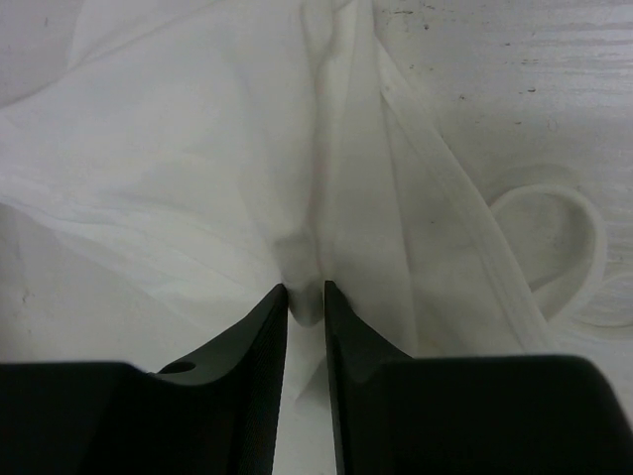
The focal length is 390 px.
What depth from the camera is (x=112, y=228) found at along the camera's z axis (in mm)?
221

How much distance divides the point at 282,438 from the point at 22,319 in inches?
12.76

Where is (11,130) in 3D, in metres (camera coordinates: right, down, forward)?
(-0.212, -0.074, 0.269)

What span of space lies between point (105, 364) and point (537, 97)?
12.0 centimetres

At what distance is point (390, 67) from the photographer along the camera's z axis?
12.6 centimetres

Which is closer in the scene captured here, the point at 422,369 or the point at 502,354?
the point at 422,369

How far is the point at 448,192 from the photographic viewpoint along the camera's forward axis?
125 mm

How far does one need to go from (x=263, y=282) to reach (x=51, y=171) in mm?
172

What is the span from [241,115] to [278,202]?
0.04 m

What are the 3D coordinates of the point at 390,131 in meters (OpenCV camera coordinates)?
(0.024, -0.035, 0.129)

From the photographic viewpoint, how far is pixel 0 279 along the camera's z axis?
15.18 inches

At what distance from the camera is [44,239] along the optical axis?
307mm

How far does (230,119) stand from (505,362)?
153mm

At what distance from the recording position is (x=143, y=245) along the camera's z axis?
0.21 m

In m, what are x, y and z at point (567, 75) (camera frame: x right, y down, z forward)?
(0.067, -0.043, 0.103)

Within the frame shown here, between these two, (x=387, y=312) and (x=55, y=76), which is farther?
(x=55, y=76)

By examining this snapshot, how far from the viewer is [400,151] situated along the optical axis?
0.425 ft

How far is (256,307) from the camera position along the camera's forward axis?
0.12 meters

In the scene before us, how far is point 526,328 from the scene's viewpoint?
12.2 cm

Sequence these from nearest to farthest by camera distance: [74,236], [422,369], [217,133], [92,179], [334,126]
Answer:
[422,369] < [334,126] < [217,133] < [92,179] < [74,236]

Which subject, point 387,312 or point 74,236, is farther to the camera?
point 74,236

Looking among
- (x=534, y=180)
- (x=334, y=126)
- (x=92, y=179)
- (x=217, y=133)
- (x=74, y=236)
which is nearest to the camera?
(x=534, y=180)

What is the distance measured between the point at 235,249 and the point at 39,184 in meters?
0.17
